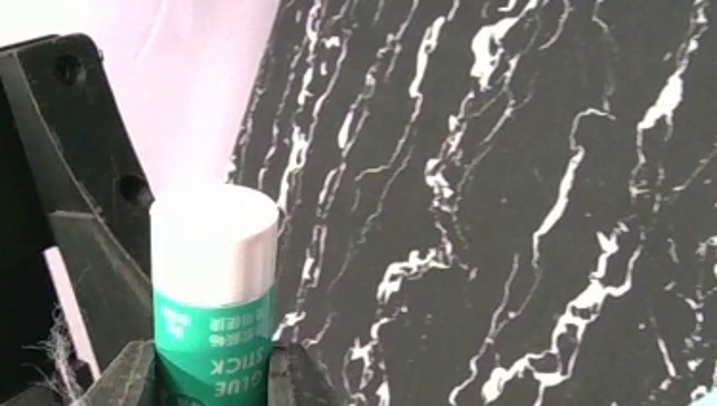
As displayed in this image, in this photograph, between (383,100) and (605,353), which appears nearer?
(605,353)

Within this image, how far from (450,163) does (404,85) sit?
7.6 centimetres

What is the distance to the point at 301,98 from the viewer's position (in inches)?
25.71

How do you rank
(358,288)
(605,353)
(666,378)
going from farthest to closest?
(358,288) → (605,353) → (666,378)

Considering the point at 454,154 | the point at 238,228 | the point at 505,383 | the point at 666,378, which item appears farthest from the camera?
the point at 454,154

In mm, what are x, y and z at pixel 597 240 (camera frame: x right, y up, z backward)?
(114, -19, -418)

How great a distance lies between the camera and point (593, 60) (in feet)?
1.456

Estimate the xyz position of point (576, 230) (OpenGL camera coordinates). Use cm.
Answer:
(10.7, -1.5, -42.8)

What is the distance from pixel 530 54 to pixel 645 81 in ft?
0.254

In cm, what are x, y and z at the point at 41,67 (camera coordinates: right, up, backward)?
(-7.2, 3.1, -18.3)

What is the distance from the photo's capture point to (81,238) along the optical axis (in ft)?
0.601

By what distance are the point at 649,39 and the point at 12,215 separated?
0.331 m

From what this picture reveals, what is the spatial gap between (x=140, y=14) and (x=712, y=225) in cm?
48.8

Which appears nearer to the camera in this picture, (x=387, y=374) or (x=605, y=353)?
(x=605, y=353)

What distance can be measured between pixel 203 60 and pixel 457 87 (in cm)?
29.6

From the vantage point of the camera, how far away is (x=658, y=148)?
40.5cm

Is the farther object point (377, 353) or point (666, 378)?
point (377, 353)

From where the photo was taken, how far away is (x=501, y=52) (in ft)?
1.627

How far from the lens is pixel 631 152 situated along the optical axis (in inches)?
16.33

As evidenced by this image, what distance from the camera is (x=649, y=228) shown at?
0.398m

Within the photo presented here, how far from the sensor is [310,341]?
579mm

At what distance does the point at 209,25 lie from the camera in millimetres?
727

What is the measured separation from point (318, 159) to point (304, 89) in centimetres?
6.6
